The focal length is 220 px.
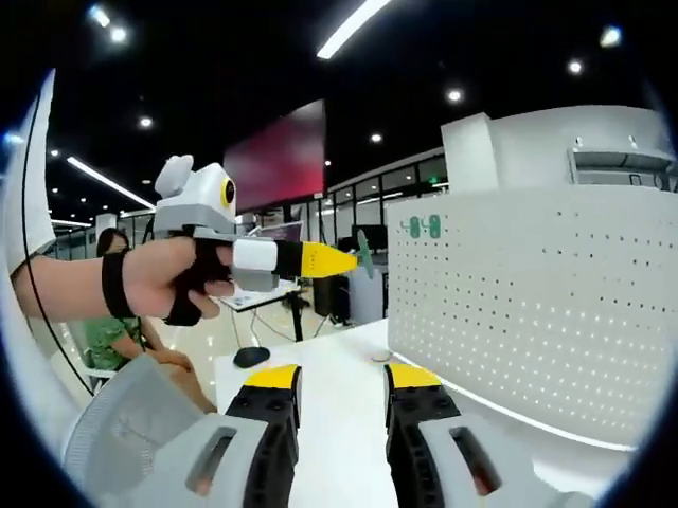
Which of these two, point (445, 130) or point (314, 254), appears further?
point (445, 130)

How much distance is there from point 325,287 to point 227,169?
2.041m

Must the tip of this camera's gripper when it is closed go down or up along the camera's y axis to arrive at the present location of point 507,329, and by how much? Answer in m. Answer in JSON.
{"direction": "down", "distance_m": 0.051}

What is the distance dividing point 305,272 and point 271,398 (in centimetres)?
10.6

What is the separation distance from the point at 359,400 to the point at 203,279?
1.152ft

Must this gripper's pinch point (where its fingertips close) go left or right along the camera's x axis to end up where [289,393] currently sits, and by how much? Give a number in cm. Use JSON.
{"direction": "left", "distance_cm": 3.2}

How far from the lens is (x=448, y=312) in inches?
14.87

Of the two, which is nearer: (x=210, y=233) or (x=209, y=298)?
(x=210, y=233)

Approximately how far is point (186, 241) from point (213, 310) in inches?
2.60

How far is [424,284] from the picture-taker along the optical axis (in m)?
0.429

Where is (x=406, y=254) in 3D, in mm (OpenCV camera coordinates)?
(136, -16, 467)

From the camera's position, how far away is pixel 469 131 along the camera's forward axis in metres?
2.093

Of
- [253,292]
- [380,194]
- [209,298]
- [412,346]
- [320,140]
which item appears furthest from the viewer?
[380,194]

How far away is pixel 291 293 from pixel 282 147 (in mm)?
524

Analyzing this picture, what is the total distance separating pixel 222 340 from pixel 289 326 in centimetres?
84.6

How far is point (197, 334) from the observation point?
2320 millimetres

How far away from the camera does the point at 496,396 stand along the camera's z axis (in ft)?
0.888

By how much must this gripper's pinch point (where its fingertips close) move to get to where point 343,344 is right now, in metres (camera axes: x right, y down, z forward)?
(-0.008, 0.179, 0.476)

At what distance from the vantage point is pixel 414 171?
3899 mm

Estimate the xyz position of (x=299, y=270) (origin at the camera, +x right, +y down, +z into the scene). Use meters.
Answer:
(-0.032, 0.006, 0.164)

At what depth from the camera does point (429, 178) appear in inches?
143.77

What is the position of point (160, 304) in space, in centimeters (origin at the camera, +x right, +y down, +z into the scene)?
(-15.0, 3.5, 13.7)

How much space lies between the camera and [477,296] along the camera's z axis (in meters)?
0.321

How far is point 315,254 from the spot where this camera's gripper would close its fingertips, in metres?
0.079

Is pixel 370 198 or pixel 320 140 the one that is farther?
pixel 370 198

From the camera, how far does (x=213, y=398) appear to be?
125.9 centimetres

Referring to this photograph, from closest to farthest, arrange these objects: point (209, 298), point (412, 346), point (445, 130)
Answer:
point (209, 298), point (412, 346), point (445, 130)
